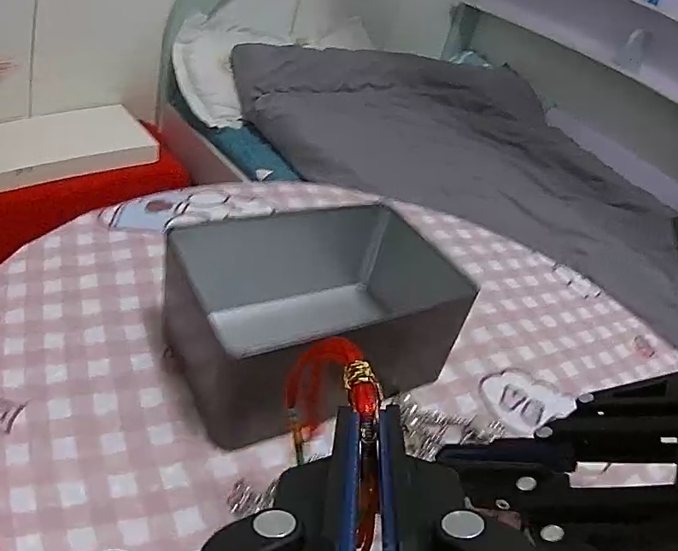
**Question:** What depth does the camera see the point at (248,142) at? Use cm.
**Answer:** 115.6 cm

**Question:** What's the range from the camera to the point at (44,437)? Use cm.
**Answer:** 21.2 cm

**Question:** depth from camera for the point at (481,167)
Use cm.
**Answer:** 112.2 cm

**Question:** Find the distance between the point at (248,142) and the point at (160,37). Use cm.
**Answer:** 46.7 cm

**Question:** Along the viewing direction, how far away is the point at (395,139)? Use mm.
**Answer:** 1133 mm

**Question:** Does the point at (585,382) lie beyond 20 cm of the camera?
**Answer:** yes

